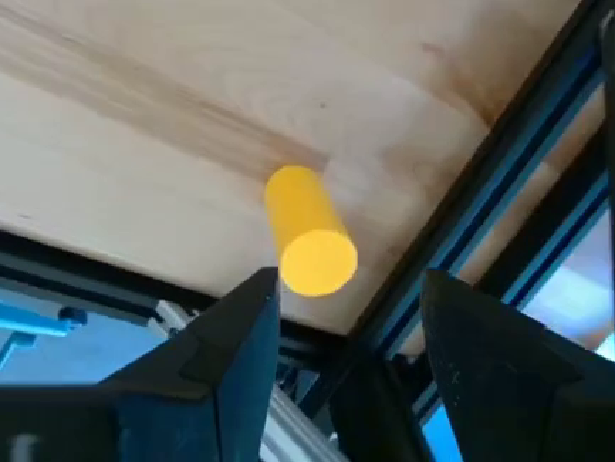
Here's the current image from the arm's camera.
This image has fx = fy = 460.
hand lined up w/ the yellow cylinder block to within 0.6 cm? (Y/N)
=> N
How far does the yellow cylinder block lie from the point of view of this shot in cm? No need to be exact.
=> about 17 cm
